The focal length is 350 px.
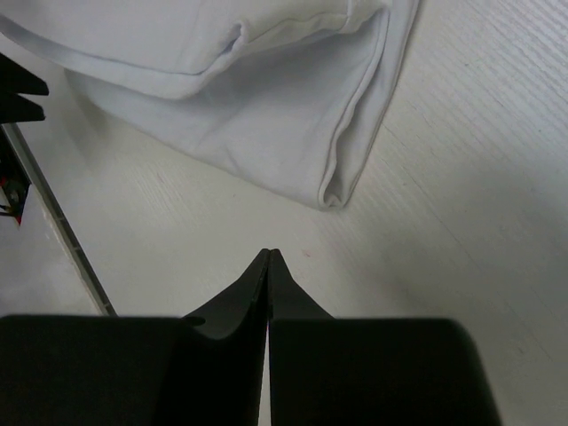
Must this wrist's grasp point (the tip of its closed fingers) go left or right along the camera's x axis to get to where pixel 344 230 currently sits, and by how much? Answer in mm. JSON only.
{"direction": "right", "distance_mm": 45}

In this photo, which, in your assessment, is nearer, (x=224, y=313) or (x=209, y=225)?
(x=224, y=313)

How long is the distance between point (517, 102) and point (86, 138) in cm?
41.4

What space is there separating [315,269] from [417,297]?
7.0cm

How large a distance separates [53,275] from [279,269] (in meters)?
0.55

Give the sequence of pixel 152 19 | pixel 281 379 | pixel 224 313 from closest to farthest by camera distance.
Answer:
pixel 281 379, pixel 224 313, pixel 152 19

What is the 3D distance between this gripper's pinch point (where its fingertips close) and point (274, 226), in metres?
0.11

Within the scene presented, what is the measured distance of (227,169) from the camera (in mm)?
265

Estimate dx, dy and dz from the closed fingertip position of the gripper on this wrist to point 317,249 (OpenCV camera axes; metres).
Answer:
(0.029, 0.005, 0.089)

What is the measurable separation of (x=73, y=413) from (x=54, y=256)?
0.59 meters

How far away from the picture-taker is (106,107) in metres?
0.35

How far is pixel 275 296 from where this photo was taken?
0.304 feet

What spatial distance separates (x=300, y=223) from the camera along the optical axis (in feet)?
0.80

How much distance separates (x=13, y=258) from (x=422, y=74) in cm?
74.8

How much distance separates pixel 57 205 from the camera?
0.51 metres

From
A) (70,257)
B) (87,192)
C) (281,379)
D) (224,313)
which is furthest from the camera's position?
(70,257)

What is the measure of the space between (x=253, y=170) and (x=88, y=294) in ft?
1.18

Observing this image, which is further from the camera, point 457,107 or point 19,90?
point 19,90

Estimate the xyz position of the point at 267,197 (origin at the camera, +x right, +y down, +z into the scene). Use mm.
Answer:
(-12, -15, 255)

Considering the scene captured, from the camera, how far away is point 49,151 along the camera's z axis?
46.5 centimetres

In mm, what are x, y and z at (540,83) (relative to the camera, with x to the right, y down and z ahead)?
(113, -59, 151)

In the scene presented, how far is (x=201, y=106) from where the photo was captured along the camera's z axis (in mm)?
273

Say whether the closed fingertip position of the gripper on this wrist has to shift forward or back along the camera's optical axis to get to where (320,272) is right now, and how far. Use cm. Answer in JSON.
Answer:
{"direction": "forward", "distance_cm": 9.1}

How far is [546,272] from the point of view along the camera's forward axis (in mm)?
163

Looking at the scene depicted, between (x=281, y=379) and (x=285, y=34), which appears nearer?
(x=281, y=379)

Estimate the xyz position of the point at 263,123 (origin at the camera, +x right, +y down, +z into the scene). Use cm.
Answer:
(-1.5, -6.5, 24.0)

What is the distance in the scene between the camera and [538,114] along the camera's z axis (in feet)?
0.51
